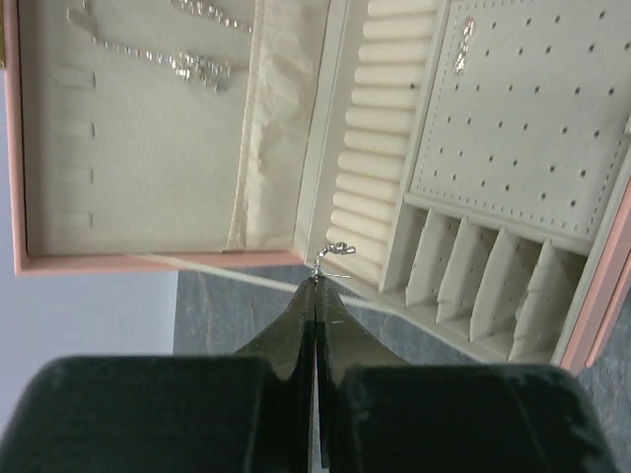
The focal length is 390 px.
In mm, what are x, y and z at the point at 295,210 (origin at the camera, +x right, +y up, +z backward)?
(-19, 20, -278)

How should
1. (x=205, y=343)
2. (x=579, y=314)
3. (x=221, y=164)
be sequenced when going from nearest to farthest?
(x=579, y=314) < (x=221, y=164) < (x=205, y=343)

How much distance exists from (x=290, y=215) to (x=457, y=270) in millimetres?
124

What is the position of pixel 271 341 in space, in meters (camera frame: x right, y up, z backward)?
(-0.011, -0.023, -0.088)

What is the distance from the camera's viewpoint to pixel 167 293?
0.66m

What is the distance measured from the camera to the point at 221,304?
0.54 metres

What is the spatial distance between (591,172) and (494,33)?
8.1cm

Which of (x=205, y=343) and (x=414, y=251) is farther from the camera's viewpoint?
(x=205, y=343)

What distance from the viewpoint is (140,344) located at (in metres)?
0.66

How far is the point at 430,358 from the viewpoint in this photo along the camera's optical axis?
11.96 inches

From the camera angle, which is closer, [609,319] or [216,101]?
[609,319]

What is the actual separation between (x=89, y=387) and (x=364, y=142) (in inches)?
9.35

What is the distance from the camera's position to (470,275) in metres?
0.21

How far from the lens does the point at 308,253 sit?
28.0 centimetres

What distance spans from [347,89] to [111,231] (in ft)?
0.56

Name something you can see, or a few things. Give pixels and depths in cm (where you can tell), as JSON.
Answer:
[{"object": "perforated panel", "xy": [532, 129], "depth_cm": 17.0}, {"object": "tiny silver earring", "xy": [338, 247]}]

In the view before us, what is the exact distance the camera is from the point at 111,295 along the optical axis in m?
0.60

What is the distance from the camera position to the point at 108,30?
0.20m
